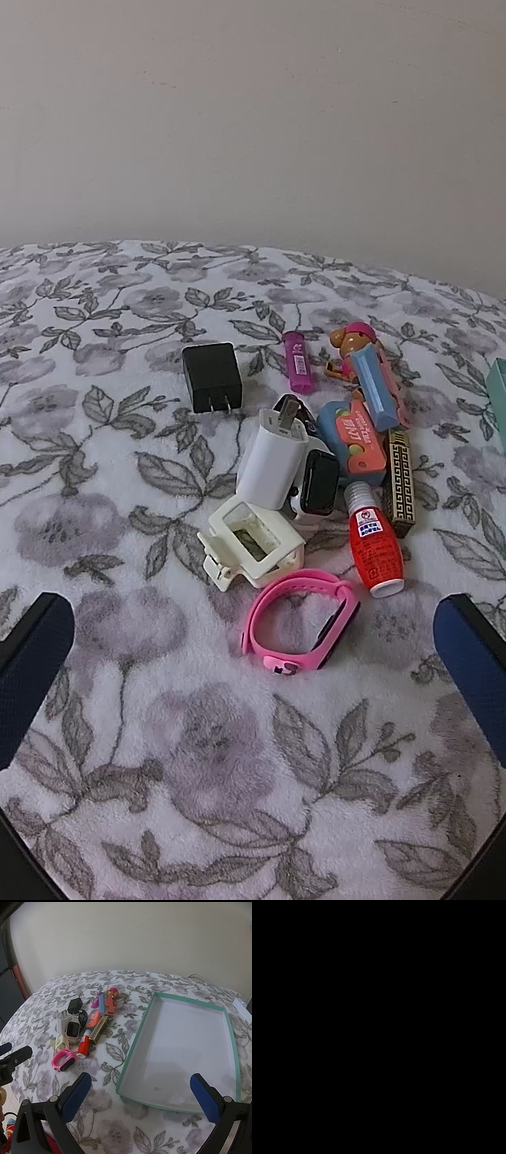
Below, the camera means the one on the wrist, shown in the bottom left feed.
The vector from the shallow teal-rimmed white cardboard tray seen at [184, 1045] to pixel [76, 1031] has a length of twenty-six centimetres.
Seen from the camera, pixel [46, 1000] lies at a depth of fifty-one centimetres.
Between the shallow teal-rimmed white cardboard tray seen at [184, 1045] and pixel [76, 1031], the more distant from the lens is pixel [76, 1031].
The depth offset of pixel [63, 952] relative to pixel [228, 1029] is forty centimetres.
The distance between the lens and pixel [64, 963] is sixty-nine centimetres.
The estimated distance from pixel [46, 1000] to pixel [63, 952] is forty-one centimetres.
The depth at pixel [221, 1087] is sixteen centimetres.
The distance between the lens and pixel [182, 994] is thirty-seven centimetres.
